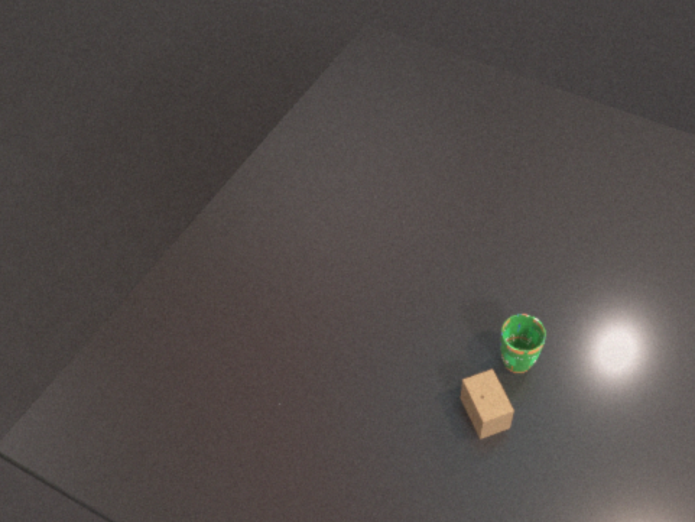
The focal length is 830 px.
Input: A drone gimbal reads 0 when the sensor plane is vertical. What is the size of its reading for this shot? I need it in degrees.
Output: 53°.
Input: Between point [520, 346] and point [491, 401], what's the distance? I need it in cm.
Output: 12.1 centimeters.
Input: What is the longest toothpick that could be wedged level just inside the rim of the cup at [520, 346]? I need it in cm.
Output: 5.1 centimeters.
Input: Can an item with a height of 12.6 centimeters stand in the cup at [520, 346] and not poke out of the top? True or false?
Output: False.
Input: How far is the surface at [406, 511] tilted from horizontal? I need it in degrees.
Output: 0°.
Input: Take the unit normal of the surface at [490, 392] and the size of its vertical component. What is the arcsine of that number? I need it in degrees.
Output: 89°.
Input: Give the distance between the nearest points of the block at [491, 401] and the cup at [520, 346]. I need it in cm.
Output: 2.9 centimeters.
